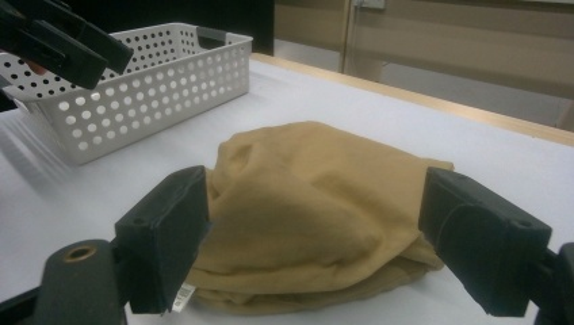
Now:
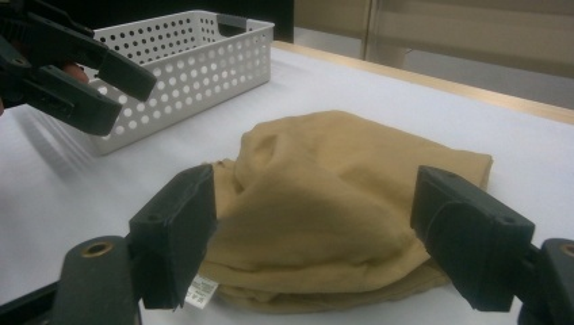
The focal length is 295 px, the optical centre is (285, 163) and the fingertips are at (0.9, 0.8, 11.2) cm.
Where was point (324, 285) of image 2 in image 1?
[296, 285]
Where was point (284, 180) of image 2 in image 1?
[257, 187]
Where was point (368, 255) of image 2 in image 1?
[337, 256]
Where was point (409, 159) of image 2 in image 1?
[378, 166]
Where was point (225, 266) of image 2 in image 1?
[202, 270]
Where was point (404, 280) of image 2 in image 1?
[370, 279]
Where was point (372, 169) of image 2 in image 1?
[343, 177]
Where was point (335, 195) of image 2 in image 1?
[305, 200]
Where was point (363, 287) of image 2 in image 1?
[333, 286]
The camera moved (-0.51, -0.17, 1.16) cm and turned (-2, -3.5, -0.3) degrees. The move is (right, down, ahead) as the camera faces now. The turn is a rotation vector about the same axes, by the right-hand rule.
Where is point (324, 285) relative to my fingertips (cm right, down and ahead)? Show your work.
Match in image 1: (296, 285)
Lens distortion: small
Corrected for the turn = (296, 285) rotated by (2, 3.5, 0.3) degrees = (313, 274)
Shift in x = 313 - 324 = -11 px
Pixels from centre = 313 - 285 = 28 px
Depth = (focal length * move right - pixels from centre * move ahead) / shift = (295 * (-0.51) - 28 * 1.16) / (-11) = (-150.45 - 32.48) / (-11) = -182.93 / (-11) = 16.6 cm
Right of the camera = (x - centre x) * depth / focal length = (324 - 285) * 16.6 / 295 = 2.2 cm
Down from the camera = (y - centre y) * depth / focal length = (285 - 163) * 16.6 / 295 = 6.9 cm
Offset = (right, down, depth) - fingertips = (2.2, 6.9, 16.6) - (0.9, 0.8, 11.2) = (1.3, 6.1, 5.4) cm
If I closed now, would that point be between the fingertips? no
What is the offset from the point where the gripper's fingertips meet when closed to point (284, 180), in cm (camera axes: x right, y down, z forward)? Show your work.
Match in image 1: (257, 187)
Lens distortion: small
Corrected for the turn = (257, 187) rotated by (2, 3.5, 0.3) degrees = (275, 176)
Shift in x = 275 - 284 = -9 px, too small to triangulate
Depth by eye: about 15.6 cm
Right of the camera = (x - centre x) * depth / focal length = (284 - 285) * 15.6 / 295 = -0.1 cm
Down from the camera = (y - centre y) * depth / focal length = (180 - 163) * 15.6 / 295 = 0.9 cm
Offset = (right, down, depth) - fingertips = (-0.1, 0.9, 15.6) - (0.9, 0.8, 11.2) = (-1.0, 0.1, 4.4) cm
If I closed now, would that point be between the fingertips? no
